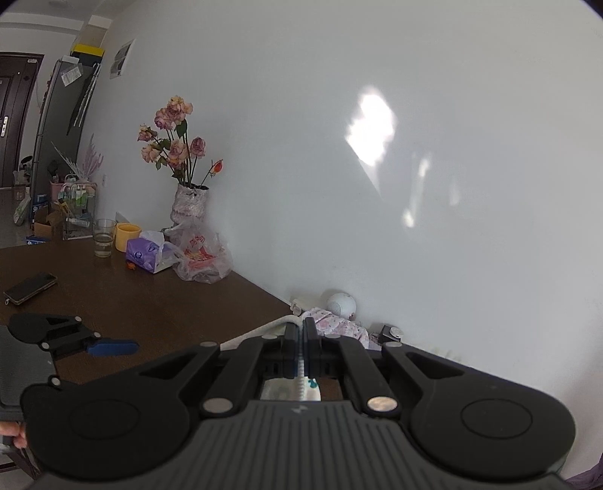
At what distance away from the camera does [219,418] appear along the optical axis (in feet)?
0.171

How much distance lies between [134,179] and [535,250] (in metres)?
1.882

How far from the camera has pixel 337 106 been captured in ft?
2.461

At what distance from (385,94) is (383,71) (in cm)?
7.9

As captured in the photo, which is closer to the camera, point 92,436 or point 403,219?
point 92,436

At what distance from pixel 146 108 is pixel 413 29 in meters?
1.466

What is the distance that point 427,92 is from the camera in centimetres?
61.1

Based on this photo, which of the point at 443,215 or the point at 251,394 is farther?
the point at 443,215

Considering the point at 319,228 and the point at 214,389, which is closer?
the point at 214,389

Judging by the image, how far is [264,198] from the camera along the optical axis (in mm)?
923

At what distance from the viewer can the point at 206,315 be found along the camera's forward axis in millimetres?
705

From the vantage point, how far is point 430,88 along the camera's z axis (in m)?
0.605

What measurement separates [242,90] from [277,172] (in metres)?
0.395

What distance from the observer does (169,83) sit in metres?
1.181

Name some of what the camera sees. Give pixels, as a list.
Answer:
- ribbed hem (302, 388)

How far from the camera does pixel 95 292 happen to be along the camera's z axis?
0.596 meters

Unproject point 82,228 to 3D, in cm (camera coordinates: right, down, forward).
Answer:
(-181.0, -23.7, 180.6)

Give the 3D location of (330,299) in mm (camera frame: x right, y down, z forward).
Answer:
(78, 116, 773)
